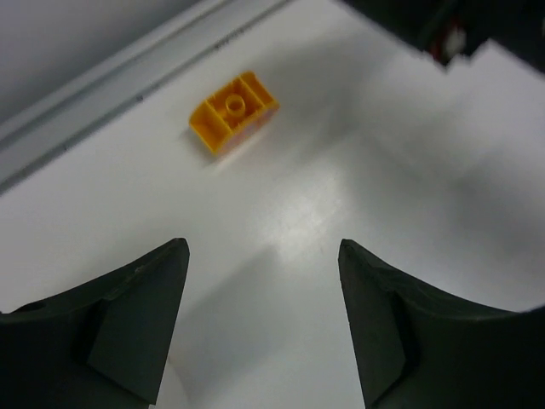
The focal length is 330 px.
Input: Measure the width of the yellow lego from the image. Use m.
Output: 0.041
Input: If you measured the yellow lego with a tape, what would you get along its longest side? Use m.
Output: 0.061
